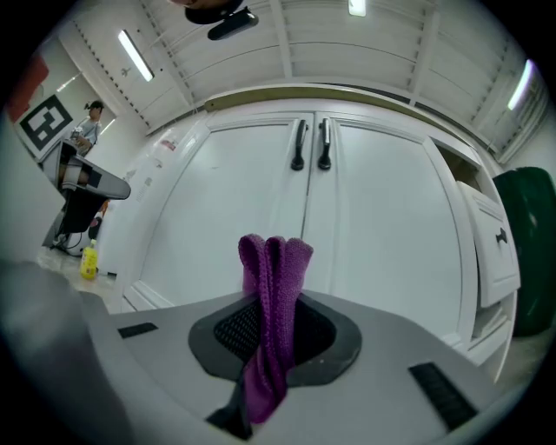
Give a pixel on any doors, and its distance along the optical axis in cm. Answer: [308, 218], 14 centimeters
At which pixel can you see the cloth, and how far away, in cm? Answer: [274, 314], 8 centimeters
